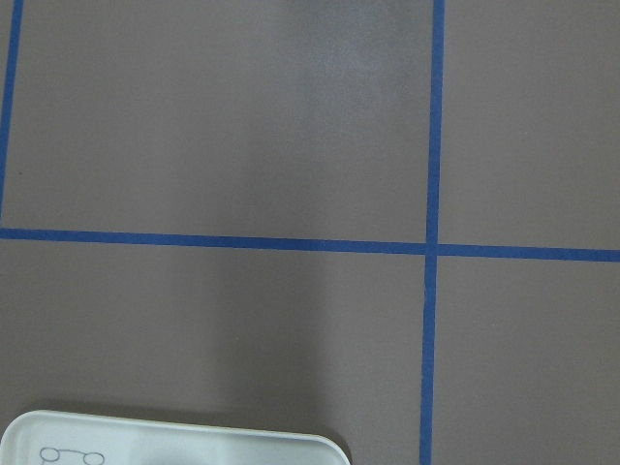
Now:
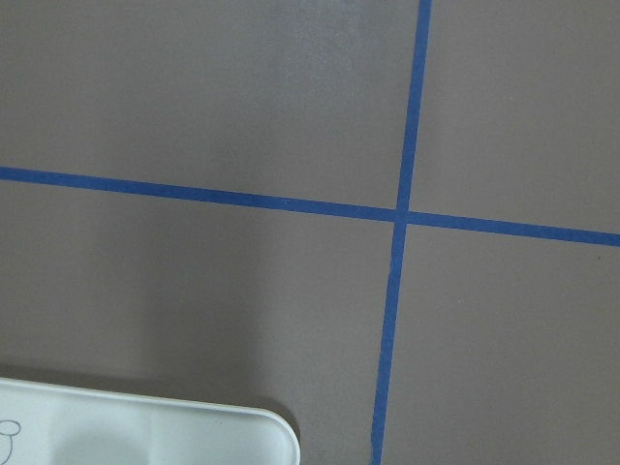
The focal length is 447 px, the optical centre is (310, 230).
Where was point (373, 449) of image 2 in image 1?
out of view
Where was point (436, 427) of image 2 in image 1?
[482, 447]
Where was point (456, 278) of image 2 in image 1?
[489, 303]
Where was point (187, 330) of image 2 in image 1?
[244, 365]
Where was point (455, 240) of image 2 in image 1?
[484, 268]
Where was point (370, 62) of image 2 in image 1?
[391, 113]
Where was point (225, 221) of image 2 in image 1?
[272, 264]
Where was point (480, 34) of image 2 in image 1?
[490, 79]
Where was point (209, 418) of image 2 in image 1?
[269, 445]
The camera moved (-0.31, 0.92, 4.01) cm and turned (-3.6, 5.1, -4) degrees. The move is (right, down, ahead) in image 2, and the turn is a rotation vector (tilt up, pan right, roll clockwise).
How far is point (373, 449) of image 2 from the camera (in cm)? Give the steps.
Match in image 1: out of view, so can't triangulate
Estimated depth ≈ 36.1 cm
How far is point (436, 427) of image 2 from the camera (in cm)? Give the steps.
Match in image 1: (482, 447)
Lens distortion: small
With the camera's turn undone = (482, 447) rotated by (3.6, -5.1, 4) degrees = (420, 417)
Shift in x = 420 - 436 = -16 px
Pixels from centre = 420 - 310 = 110 px
Depth = (focal length * move right - pixels from centre * move ahead) / shift = (447 * (-0.31) - 110 * 4.01) / (-16) = (-138.57 - 441.1) / (-16) = -579.67 / (-16) = 36.2 cm
